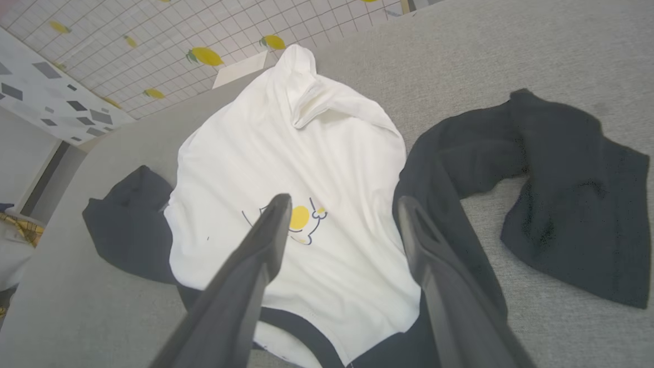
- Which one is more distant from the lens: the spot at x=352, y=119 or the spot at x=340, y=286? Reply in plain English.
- Ranking the spot at x=352, y=119 and the spot at x=340, y=286 by depth, the farther comes out as the spot at x=352, y=119.
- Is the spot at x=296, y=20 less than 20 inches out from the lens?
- Nope.
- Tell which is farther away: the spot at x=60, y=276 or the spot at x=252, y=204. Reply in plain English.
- Between the spot at x=60, y=276 and the spot at x=252, y=204, the object deeper in the scene is the spot at x=60, y=276.
